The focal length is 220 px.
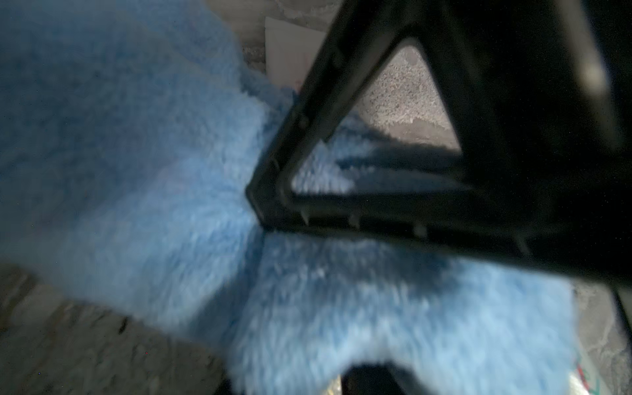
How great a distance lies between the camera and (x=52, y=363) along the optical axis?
0.075 metres

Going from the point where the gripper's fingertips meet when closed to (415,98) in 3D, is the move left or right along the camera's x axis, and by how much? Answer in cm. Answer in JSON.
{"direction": "right", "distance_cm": 7.1}

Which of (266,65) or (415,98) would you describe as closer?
(266,65)

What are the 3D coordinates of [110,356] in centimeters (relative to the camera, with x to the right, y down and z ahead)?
(-7.3, 5.6, 7.9)

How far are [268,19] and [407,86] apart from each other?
3.86 inches

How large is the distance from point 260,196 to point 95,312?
7.6 cm

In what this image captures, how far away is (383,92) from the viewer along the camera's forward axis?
14.5 centimetres

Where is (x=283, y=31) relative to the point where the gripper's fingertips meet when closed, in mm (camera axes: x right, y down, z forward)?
(-18, -141, 38)

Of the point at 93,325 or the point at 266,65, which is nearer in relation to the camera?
the point at 93,325

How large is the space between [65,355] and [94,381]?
13 millimetres

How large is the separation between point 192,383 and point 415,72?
0.205m

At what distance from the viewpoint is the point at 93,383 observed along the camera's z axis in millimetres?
77

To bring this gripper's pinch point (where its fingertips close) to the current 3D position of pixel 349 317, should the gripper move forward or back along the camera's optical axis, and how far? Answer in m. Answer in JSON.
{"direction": "back", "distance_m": 0.036}

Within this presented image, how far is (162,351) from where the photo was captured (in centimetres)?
8.4

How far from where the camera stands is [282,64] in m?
0.128

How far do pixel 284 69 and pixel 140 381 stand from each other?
0.480 ft

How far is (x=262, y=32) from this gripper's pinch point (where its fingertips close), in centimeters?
14.4

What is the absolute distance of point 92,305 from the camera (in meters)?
0.081

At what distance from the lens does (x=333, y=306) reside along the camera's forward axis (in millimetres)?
61

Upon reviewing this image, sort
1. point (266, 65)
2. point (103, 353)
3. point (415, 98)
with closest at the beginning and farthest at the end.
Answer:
point (103, 353) → point (266, 65) → point (415, 98)

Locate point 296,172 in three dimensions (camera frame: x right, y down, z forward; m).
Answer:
(-0.005, -0.005, 0.069)

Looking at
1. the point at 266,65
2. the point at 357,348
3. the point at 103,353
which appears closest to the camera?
the point at 357,348

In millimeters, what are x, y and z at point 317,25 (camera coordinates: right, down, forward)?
(3, -99, 142)

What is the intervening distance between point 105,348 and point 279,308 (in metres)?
0.071

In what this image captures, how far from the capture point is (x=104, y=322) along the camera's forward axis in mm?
81

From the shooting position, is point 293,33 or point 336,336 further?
point 293,33

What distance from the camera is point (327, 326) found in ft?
0.193
